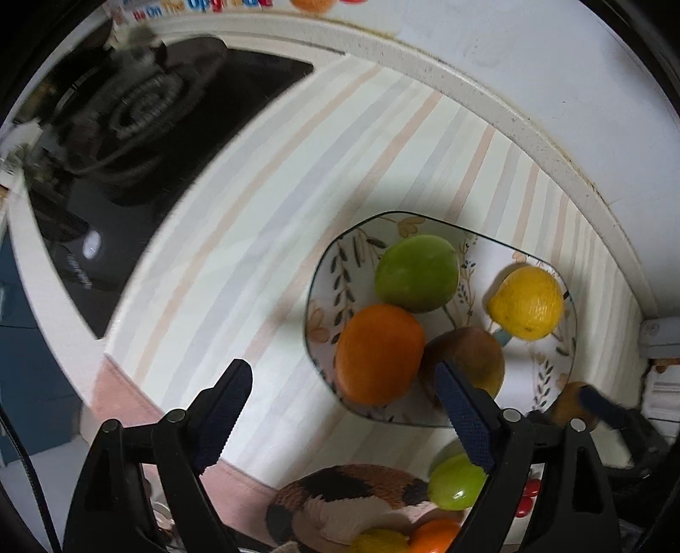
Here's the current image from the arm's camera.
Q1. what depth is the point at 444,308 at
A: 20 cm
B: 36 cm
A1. A

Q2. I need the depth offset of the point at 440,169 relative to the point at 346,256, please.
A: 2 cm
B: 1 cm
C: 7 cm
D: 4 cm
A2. D

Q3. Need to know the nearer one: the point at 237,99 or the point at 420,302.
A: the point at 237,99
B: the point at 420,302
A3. B

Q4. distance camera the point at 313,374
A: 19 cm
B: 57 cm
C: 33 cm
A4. A

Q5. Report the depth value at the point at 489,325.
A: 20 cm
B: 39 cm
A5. A

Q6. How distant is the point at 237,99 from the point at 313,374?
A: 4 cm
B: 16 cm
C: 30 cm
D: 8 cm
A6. C

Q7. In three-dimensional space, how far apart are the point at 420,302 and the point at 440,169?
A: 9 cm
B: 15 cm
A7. B

